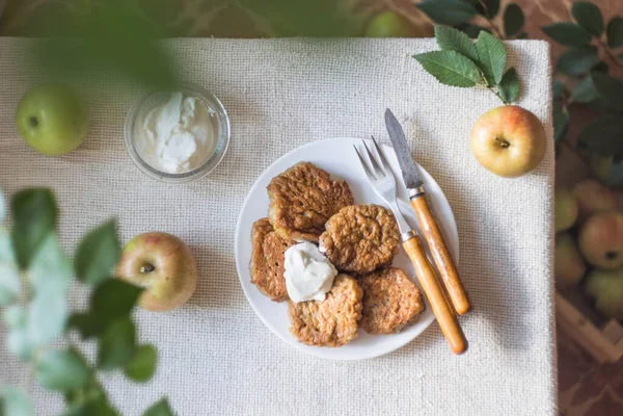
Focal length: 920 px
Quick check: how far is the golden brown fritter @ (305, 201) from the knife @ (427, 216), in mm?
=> About 114 millimetres, straight-line.
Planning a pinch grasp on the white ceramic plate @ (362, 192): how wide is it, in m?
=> Maybe 0.211 metres.
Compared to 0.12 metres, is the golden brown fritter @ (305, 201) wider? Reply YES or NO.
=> NO
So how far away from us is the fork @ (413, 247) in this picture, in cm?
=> About 84.4 centimetres.
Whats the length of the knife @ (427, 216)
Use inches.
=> 7.9 inches end to end.
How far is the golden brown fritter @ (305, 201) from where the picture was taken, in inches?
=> I'd estimate 33.9 inches.
